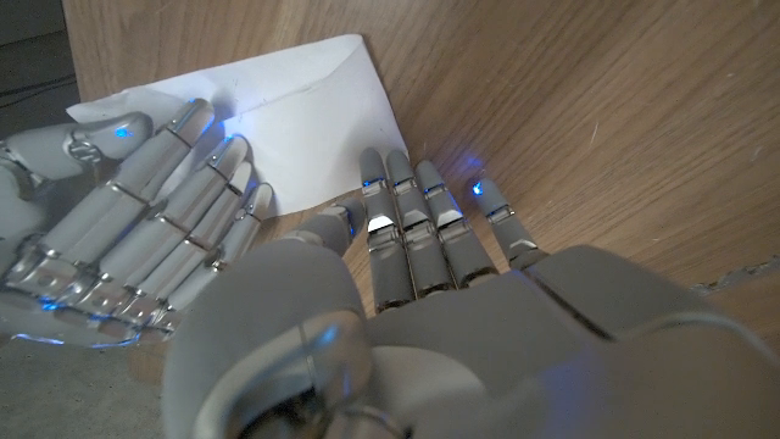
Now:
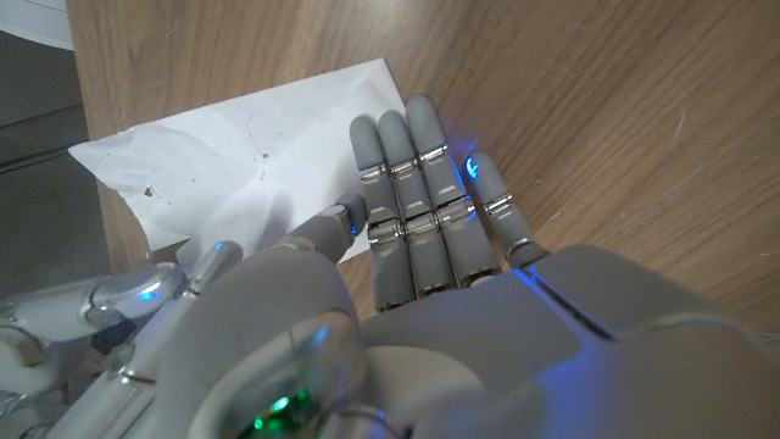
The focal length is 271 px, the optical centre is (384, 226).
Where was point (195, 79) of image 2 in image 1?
[185, 55]
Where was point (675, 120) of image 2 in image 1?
[591, 129]
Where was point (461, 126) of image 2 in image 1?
[421, 118]
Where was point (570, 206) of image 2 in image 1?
[509, 192]
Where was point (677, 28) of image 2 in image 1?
[592, 55]
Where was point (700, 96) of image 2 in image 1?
[609, 112]
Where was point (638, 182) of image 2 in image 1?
[562, 176]
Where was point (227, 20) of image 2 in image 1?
[215, 4]
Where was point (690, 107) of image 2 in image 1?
[602, 120]
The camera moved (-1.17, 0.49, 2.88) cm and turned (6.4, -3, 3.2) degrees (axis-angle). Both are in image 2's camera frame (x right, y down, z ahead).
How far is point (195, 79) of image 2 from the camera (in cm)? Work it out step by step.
In image 1: (185, 55)
Lens distortion: small, but non-square pixels can throw off triangulation
Estimated depth ≈ 14.4 cm
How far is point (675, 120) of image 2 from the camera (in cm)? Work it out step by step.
In image 1: (591, 129)
Lens distortion: small, but non-square pixels can throw off triangulation
Estimated depth ≈ 12.9 cm
